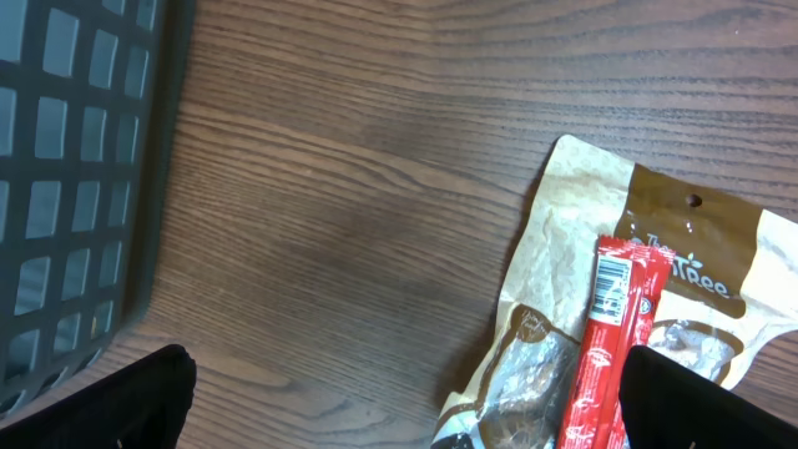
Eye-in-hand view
Relative to the jaws, the side-to-side position of the red stick pack is 4.6 inches right.
Centering the tool tip on the brown snack bag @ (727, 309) calls for a sideways translation of 6.6 inches right.
In this image, the depth of the red stick pack is roughly 7.9 inches.
